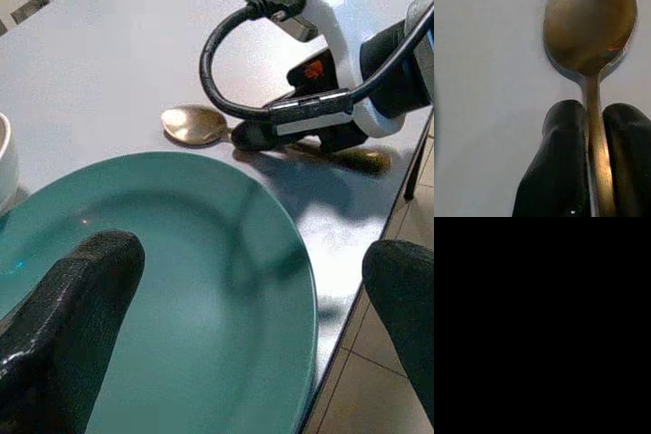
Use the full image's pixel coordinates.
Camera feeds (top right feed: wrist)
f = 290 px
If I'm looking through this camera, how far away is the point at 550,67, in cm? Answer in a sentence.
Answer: The distance between the lens and the point at 550,67 is 12.0 cm.
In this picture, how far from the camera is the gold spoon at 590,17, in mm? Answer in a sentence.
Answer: The z-distance from the camera to the gold spoon at 590,17 is 117 mm.
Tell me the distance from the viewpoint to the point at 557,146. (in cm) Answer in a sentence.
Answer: The distance between the lens and the point at 557,146 is 7.3 cm.
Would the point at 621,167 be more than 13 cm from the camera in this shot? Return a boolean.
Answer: false
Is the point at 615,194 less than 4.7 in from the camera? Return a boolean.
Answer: true
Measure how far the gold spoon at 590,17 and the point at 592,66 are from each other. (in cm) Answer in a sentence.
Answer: The vector from the gold spoon at 590,17 to the point at 592,66 has a length of 2.1 cm.
